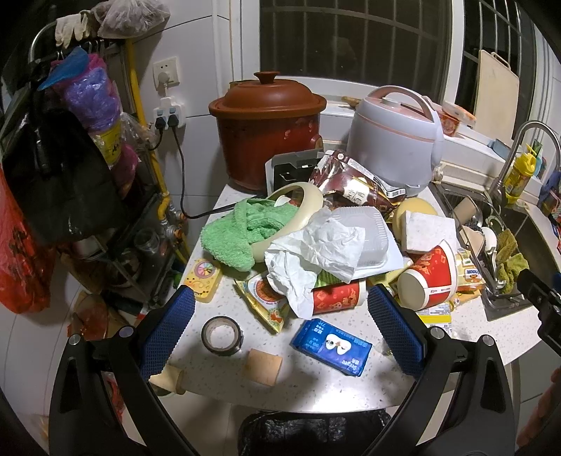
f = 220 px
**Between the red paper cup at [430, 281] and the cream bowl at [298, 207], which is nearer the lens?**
red paper cup

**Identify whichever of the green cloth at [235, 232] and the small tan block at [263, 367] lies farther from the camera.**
green cloth

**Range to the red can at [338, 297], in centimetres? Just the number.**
23.4

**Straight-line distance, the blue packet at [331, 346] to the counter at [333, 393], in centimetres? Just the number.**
6.2

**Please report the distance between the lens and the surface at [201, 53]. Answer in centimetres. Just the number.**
39.5

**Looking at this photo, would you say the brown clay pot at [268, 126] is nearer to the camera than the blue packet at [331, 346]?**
No

